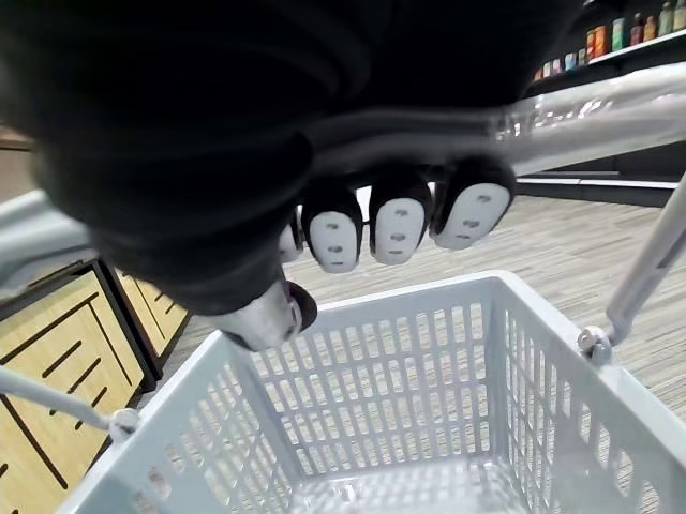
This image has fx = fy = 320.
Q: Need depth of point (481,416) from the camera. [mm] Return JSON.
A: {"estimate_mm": 293}
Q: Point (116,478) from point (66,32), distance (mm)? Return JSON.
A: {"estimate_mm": 204}
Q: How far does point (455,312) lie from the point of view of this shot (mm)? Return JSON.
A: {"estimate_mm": 277}
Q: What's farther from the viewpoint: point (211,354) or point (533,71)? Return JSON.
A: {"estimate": "point (211,354)"}
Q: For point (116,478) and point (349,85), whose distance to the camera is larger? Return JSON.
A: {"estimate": "point (116,478)"}
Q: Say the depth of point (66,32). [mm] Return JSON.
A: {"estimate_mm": 33}
